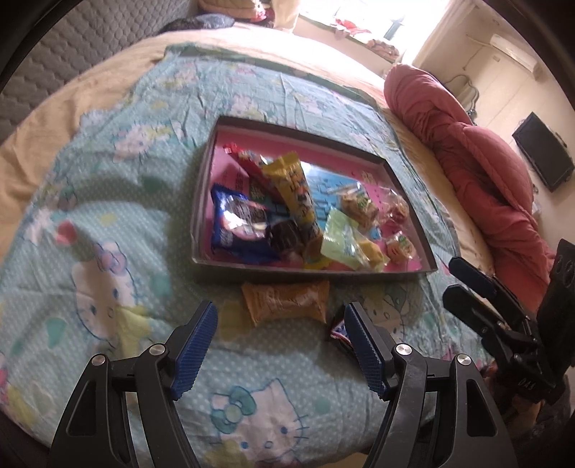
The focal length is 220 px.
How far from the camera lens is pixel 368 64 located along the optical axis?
1965 mm

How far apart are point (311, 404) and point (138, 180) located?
0.897ft

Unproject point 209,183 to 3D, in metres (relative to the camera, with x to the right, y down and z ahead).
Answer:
(-0.079, -0.069, 0.223)

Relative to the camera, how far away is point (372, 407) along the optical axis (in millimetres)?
163

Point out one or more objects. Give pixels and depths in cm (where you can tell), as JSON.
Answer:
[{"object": "shallow box", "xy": [201, 201], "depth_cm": 19.6}, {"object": "rolled red quilt", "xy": [478, 162]}, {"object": "orange snack packet", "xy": [285, 300], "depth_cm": 17.6}]

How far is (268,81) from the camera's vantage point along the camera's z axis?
419 millimetres

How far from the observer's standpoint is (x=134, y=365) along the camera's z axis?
0.063 metres

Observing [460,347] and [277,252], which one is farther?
[460,347]

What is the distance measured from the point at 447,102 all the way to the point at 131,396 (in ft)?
3.413

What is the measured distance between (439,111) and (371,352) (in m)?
0.903

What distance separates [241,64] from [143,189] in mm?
478

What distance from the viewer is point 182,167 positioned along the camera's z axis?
222 millimetres

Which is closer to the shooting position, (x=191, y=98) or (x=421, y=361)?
(x=421, y=361)

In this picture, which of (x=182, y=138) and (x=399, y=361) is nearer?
(x=399, y=361)

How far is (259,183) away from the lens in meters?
0.248

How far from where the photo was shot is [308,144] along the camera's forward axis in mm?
318

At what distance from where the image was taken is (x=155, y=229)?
0.182 meters

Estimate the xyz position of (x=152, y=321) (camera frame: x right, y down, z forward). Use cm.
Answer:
(-9.4, 5.4, 13.4)
